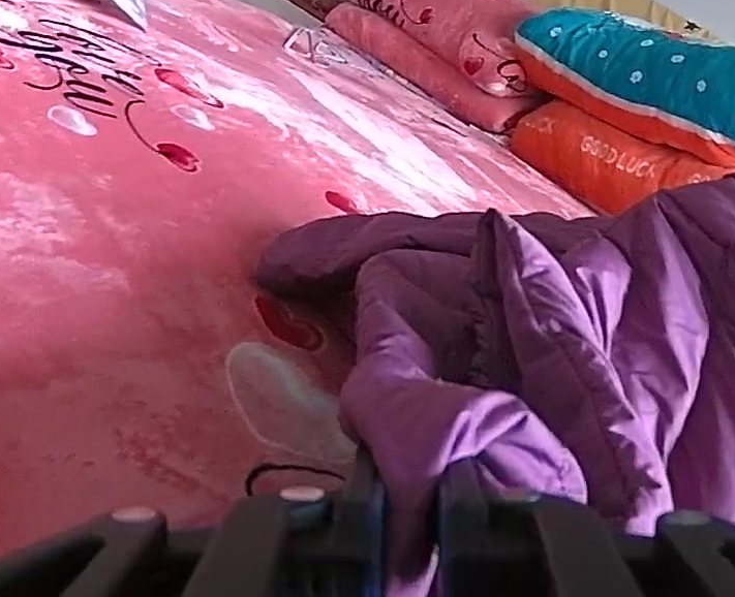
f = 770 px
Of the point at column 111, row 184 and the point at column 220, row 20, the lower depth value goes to the point at column 111, row 184.
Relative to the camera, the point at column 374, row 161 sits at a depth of 93.7cm.
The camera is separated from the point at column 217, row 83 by 87.2cm.
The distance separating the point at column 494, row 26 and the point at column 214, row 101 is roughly 104.6cm.
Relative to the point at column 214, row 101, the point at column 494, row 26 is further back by 85.6cm.
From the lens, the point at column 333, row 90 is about 123.0cm away.
